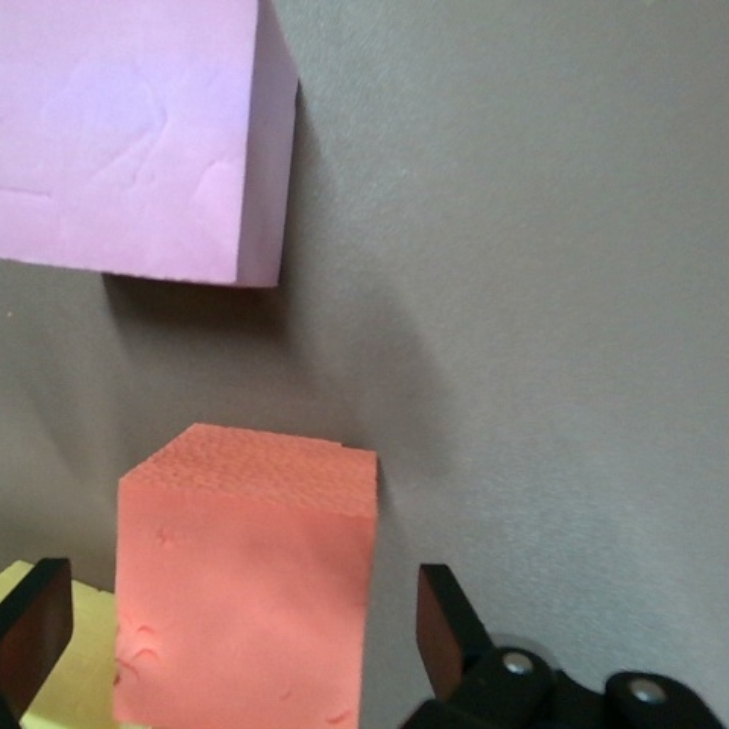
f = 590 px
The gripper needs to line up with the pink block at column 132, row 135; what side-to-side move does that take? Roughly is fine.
Left by 0.02 meters
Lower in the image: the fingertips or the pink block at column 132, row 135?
The fingertips
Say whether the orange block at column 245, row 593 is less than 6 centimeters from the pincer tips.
Yep
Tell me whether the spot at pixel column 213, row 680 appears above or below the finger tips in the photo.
Below
